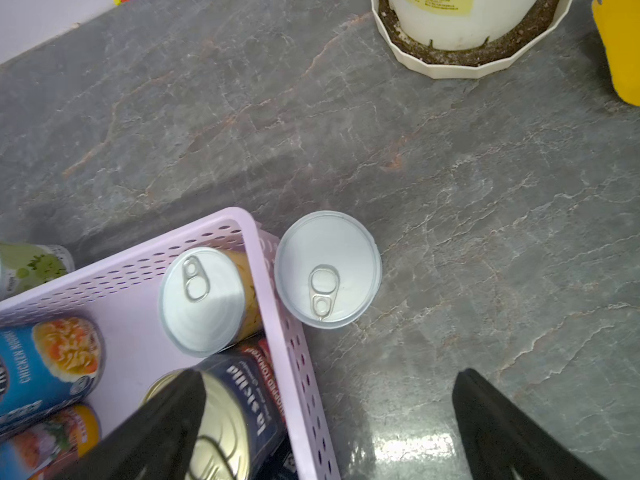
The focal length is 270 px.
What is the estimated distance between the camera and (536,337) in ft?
0.669

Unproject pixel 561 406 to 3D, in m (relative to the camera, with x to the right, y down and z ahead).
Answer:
(0.177, 0.113, 0.196)

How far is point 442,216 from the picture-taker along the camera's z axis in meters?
0.229

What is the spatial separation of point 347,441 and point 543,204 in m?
0.242

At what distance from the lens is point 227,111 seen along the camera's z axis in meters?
0.293

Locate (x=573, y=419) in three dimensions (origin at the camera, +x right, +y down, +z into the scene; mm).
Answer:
(183, 121, 193)

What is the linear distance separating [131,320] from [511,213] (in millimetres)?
375

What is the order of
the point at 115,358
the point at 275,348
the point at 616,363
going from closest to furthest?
the point at 275,348 → the point at 616,363 → the point at 115,358

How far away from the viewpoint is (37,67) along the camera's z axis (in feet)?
1.231

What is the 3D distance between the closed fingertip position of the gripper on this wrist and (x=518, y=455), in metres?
0.055

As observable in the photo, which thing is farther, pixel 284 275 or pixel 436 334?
pixel 436 334

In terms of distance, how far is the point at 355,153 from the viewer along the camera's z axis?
25.3 centimetres

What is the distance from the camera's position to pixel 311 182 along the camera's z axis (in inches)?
10.26

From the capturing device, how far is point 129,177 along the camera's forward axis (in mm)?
314

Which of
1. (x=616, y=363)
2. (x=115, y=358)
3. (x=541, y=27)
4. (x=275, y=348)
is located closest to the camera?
(x=275, y=348)

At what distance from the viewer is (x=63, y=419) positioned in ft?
0.882

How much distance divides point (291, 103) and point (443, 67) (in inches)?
5.63

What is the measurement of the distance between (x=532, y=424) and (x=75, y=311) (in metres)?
0.403

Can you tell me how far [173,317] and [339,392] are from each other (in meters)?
0.147

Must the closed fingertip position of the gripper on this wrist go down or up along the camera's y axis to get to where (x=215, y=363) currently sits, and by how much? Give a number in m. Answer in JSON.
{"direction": "down", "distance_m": 0.019}

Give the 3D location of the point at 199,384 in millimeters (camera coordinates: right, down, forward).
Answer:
(-43, 47, 97)

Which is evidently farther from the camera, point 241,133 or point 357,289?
point 241,133

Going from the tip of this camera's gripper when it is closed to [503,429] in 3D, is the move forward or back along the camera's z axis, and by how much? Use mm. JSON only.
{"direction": "back", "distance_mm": 25}

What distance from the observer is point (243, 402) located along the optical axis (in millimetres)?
146

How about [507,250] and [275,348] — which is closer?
[275,348]

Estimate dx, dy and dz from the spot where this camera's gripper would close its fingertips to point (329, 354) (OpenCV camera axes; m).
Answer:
(0.006, 0.045, 0.143)

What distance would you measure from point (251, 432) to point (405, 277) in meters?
0.154
